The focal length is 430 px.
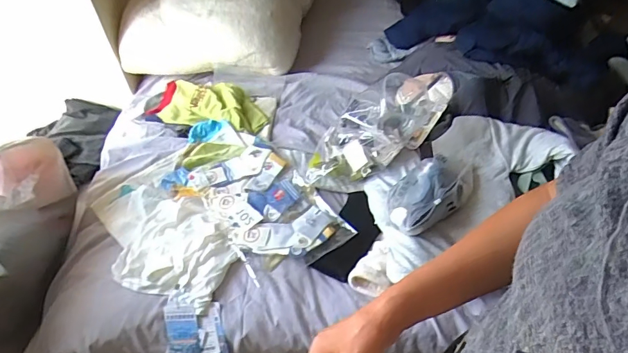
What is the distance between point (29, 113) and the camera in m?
1.537

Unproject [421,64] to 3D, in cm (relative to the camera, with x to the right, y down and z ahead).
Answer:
(29.8, -31.1, 120.0)

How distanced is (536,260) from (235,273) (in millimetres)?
731

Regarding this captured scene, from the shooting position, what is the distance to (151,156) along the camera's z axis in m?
1.145

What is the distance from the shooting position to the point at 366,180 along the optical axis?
101.7cm

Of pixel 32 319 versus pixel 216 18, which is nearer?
pixel 32 319

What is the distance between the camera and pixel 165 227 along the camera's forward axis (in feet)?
3.295

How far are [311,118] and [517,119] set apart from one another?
54.0 centimetres

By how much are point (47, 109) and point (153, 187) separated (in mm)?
673

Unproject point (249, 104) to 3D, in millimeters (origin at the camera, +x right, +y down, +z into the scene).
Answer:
(-191, -214, 1278)

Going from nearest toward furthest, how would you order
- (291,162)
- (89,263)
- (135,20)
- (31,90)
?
(89,263) → (291,162) → (135,20) → (31,90)

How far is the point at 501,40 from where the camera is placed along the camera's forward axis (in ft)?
3.503

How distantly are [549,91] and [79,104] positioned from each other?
55.52 inches

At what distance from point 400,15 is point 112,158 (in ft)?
3.373

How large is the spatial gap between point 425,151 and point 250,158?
1.415 ft

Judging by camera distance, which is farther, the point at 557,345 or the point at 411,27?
the point at 411,27

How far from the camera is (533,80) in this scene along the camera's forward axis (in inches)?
41.62

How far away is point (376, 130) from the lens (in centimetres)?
93.6

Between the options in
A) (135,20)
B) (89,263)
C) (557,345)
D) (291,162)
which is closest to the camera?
(557,345)

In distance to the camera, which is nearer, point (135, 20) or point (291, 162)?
point (291, 162)

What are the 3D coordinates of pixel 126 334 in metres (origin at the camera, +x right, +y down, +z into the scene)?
(-0.386, 0.325, 0.888)

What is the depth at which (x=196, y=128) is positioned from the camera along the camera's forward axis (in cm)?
122.0

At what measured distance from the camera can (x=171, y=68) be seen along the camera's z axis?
1.412 meters
